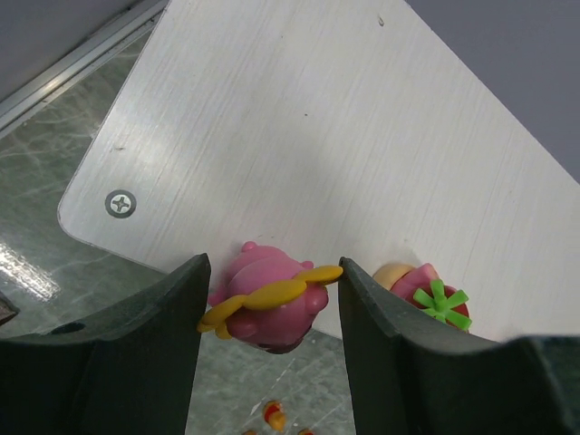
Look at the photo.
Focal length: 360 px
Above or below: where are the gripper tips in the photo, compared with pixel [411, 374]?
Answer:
above
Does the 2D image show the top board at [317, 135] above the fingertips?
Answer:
yes
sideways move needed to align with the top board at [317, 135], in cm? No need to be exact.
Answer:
2 cm to the right
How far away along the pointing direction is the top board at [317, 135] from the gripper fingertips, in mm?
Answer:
73 mm
